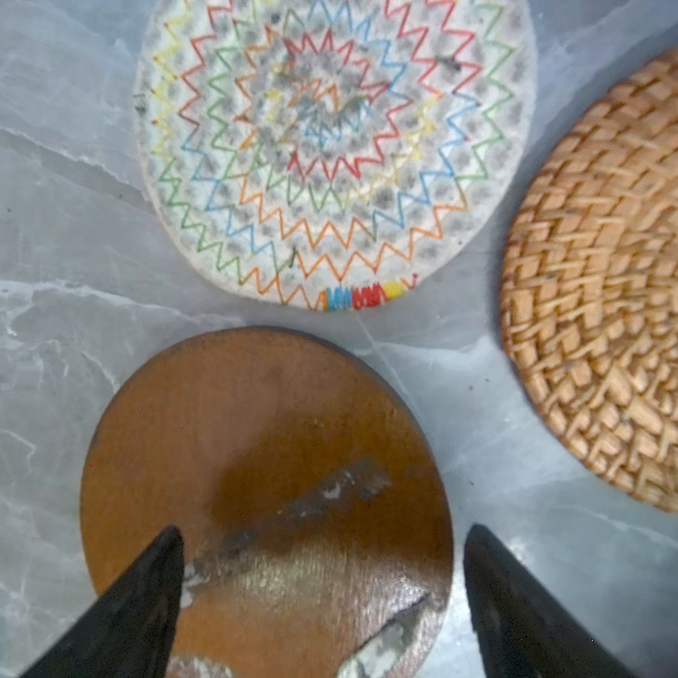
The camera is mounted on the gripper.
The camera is 11 cm above the work surface.
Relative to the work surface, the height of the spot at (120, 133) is 0 cm.
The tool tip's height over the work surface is 2 cm.
